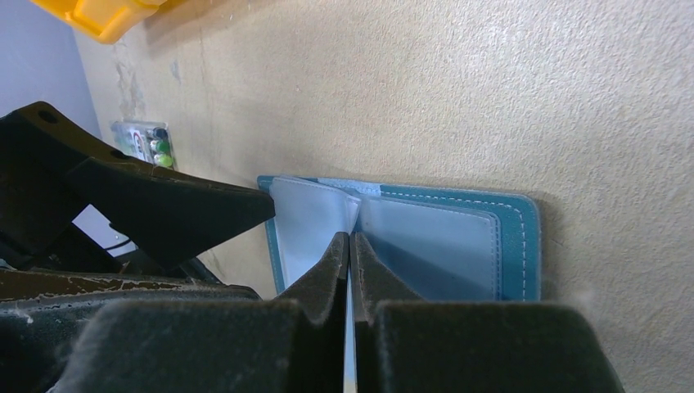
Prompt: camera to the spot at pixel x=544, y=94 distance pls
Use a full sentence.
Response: From the viewpoint of this photo, the spot at pixel x=544, y=94 is 9.3 centimetres away.

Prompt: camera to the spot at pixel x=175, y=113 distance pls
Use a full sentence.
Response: From the viewpoint of this photo, the spot at pixel x=175, y=113 is 28.3 centimetres away.

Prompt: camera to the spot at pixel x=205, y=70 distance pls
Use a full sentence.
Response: From the viewpoint of this photo, the spot at pixel x=205, y=70 is 22.6 centimetres away.

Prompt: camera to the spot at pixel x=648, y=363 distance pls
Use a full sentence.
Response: From the viewpoint of this photo, the spot at pixel x=648, y=363 is 9.3 centimetres away.

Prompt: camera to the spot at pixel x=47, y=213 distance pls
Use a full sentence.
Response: From the viewpoint of this photo, the spot at pixel x=47, y=213 is 15.6 centimetres away.

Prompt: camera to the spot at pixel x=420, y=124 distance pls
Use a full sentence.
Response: From the viewpoint of this photo, the spot at pixel x=420, y=124 is 12.3 centimetres away.

